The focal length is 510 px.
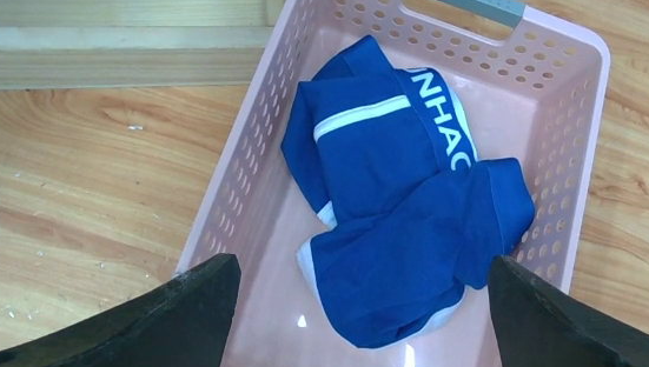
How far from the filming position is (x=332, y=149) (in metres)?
0.327

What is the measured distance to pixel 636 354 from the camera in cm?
7.1

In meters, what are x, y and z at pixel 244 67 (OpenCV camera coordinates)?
(-0.054, -0.080, 0.363)

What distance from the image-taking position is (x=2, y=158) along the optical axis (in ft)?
1.197

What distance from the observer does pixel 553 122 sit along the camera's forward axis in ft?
1.178

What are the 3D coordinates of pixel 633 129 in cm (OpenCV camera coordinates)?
(25.8, -4.5, 39.6)

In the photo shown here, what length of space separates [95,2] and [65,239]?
174 millimetres

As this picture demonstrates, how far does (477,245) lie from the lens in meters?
0.318

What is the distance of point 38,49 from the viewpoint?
33.5 centimetres

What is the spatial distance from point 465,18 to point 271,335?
0.846 ft

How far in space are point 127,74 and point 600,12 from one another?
389 mm

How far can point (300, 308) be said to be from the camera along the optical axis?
13.54 inches

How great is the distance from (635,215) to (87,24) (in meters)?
0.440

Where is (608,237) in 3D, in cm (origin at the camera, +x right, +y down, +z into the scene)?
(22.2, 4.2, 37.0)

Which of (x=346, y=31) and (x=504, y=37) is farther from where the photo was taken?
(x=346, y=31)

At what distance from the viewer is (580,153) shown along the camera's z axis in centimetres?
30.3

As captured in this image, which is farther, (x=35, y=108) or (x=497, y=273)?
(x=35, y=108)

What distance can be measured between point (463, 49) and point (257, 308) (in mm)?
237

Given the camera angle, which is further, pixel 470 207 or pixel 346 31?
pixel 346 31

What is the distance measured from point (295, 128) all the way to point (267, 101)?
0.028m

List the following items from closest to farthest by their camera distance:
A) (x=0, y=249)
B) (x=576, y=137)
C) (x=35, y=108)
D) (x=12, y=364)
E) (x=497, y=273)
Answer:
(x=12, y=364)
(x=497, y=273)
(x=576, y=137)
(x=0, y=249)
(x=35, y=108)

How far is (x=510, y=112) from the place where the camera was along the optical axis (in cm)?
39.2

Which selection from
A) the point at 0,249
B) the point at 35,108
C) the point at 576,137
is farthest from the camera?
the point at 35,108
